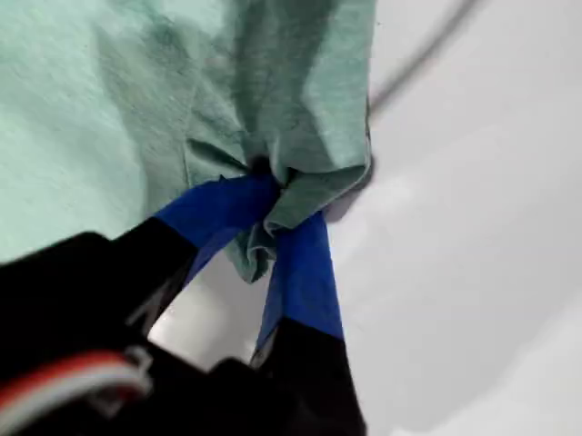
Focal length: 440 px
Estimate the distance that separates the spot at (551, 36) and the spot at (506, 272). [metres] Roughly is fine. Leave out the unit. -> 0.10
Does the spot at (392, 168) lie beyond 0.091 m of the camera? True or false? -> True.
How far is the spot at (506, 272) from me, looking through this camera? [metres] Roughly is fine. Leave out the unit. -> 0.20
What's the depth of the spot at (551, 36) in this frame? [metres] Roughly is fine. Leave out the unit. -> 0.14
